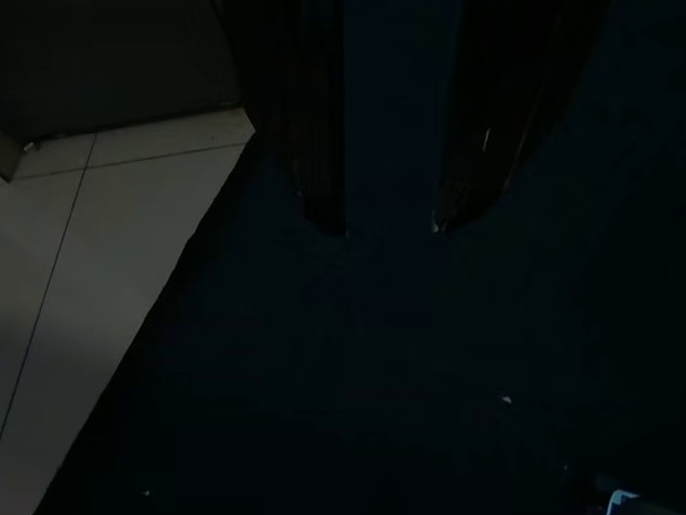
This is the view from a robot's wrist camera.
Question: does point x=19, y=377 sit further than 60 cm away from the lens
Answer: Yes

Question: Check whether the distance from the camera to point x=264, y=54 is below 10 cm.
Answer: Yes

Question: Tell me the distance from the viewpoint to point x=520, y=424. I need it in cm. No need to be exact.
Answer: 31

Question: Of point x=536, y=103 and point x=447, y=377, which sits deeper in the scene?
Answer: point x=447, y=377

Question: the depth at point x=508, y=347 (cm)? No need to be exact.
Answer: 33

